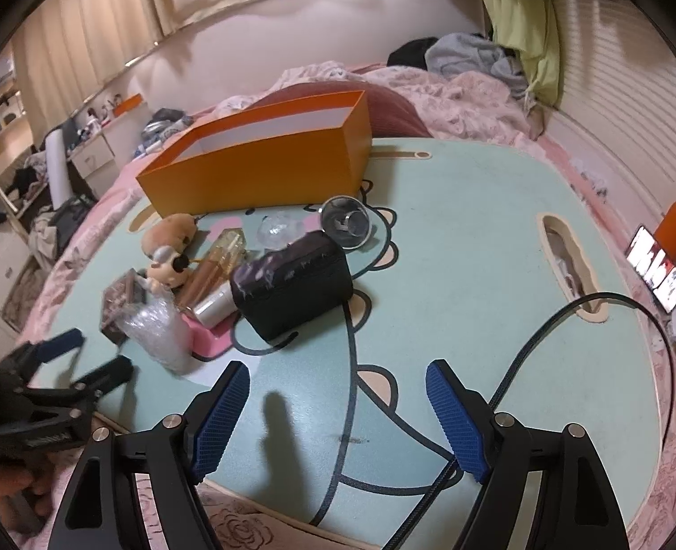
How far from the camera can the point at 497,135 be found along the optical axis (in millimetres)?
434

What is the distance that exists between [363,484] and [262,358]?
83 mm

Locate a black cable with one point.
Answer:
(529, 347)

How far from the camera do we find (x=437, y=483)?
0.08 m

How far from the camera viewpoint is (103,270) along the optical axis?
0.802 ft

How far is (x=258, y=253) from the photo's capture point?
0.646ft

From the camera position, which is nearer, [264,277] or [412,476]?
[412,476]

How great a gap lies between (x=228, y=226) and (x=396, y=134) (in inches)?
8.90

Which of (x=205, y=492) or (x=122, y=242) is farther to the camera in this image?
(x=122, y=242)

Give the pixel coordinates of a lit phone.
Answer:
[656, 272]

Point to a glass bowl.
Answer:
(346, 221)

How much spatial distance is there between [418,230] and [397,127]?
0.19 meters

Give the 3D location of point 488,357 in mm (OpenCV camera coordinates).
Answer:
(74, 39, 116)

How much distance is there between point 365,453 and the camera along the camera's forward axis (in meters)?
0.10

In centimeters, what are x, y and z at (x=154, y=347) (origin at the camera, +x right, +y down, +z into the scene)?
(-10.3, 3.9, 12.5)

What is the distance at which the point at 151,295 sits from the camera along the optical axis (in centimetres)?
17.2

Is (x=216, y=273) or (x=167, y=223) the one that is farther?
(x=167, y=223)

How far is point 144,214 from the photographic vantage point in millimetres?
319

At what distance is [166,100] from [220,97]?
1.174ft

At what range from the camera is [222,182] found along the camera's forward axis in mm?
220

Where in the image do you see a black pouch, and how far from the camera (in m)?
(293, 286), 0.128 m
